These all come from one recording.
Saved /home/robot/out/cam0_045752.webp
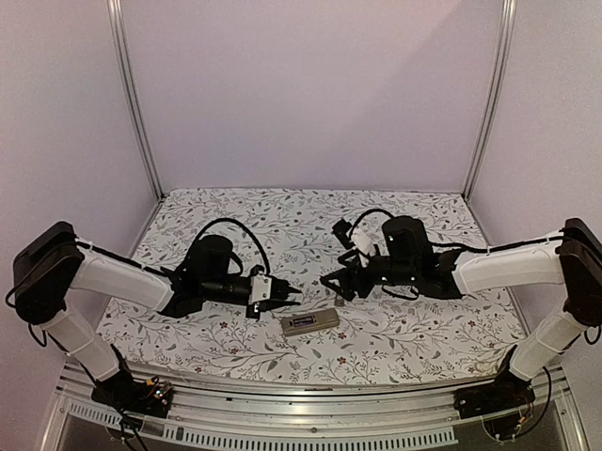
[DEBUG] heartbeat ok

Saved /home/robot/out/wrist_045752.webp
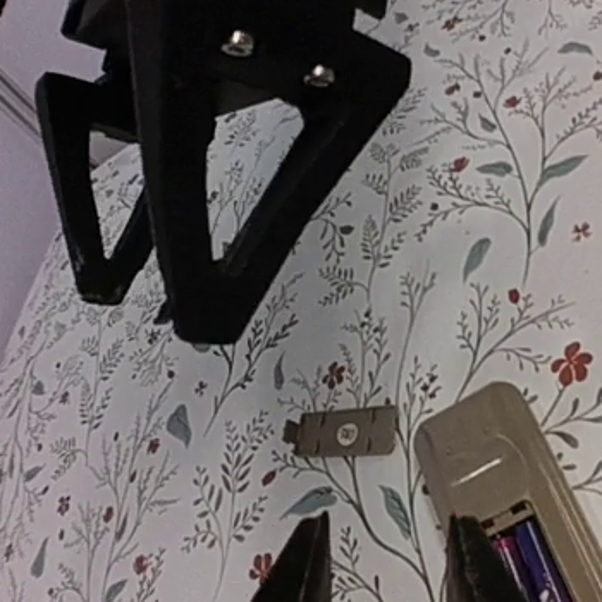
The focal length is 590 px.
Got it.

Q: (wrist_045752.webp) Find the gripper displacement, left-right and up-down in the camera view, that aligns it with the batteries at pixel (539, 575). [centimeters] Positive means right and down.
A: +4.9, +8.2
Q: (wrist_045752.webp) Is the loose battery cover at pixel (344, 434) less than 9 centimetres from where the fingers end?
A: no
